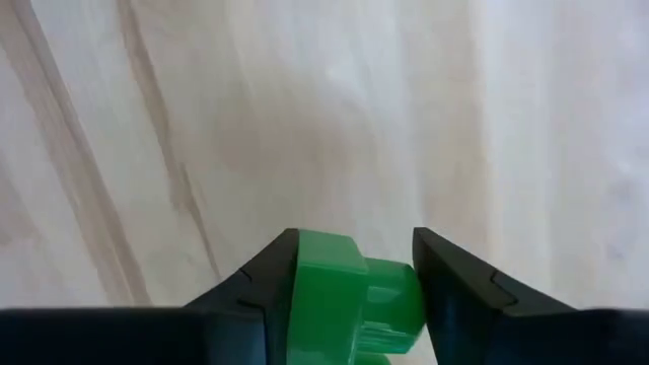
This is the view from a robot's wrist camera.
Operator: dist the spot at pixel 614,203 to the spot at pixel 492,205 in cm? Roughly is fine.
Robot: 10 centimeters
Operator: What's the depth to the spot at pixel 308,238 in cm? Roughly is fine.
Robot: 10 centimeters
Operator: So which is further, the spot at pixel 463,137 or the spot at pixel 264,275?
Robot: The spot at pixel 463,137
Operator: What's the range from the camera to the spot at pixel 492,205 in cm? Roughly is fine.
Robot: 22 centimeters
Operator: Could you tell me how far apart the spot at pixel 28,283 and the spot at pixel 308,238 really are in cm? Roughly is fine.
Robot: 21 centimeters
